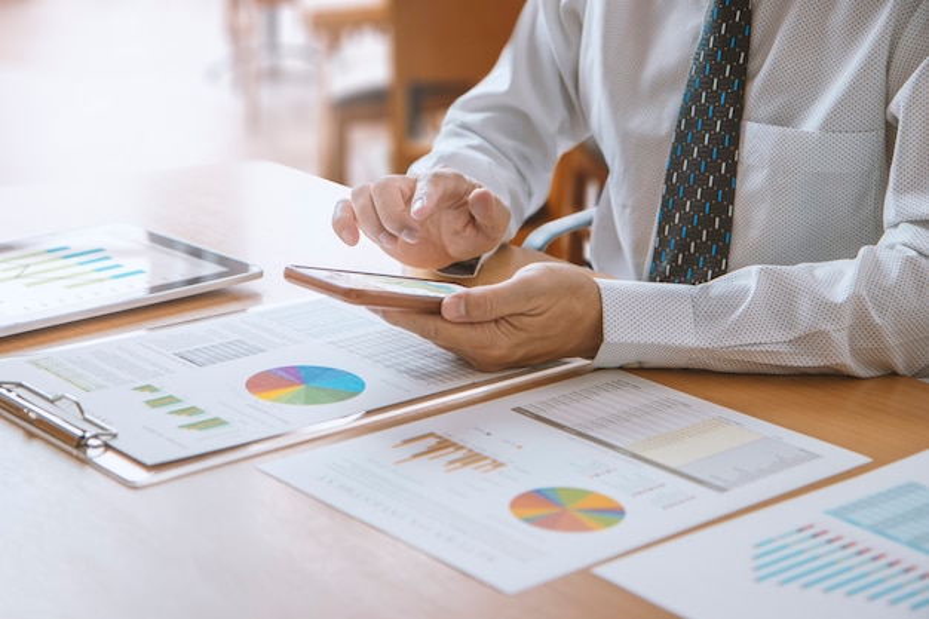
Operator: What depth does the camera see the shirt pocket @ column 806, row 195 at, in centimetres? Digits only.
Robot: 174.9
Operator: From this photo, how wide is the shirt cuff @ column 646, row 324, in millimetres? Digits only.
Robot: 64
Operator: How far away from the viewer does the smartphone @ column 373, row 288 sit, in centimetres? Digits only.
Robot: 149.7
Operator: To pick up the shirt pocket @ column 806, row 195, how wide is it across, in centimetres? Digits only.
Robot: 11.3
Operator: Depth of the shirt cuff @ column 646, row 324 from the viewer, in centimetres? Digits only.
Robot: 154.7
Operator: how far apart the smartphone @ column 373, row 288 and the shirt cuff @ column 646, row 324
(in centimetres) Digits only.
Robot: 19.7
